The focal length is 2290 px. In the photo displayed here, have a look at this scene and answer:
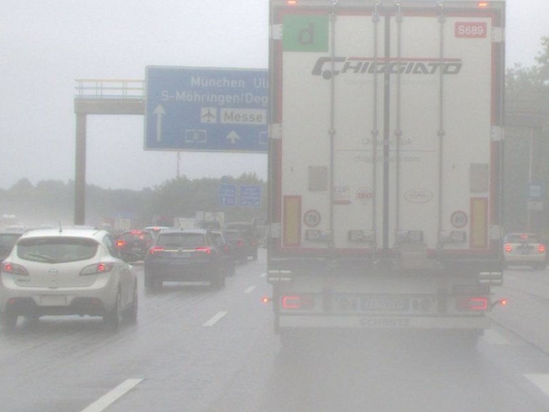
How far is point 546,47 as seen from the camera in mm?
24810

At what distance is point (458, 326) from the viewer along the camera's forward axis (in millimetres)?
24951

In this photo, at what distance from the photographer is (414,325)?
82.0ft

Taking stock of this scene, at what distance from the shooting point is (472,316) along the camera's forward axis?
82.1 ft

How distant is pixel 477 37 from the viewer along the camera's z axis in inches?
981

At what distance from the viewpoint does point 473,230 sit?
81.9 ft

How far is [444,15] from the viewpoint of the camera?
82.0ft

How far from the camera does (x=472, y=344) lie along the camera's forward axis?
24926 mm
